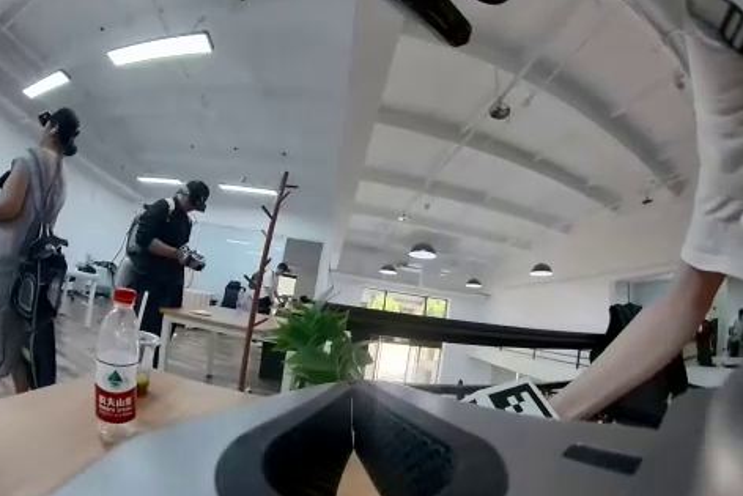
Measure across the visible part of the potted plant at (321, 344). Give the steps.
True size ~ 12.6 cm
Opposite edges: (286, 362), (346, 332)
Size in the image = sqrt((346 - 286)**2 + (362 - 332)**2) = 67 px
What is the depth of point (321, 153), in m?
4.435
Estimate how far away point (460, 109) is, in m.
2.838
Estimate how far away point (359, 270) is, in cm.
645.7
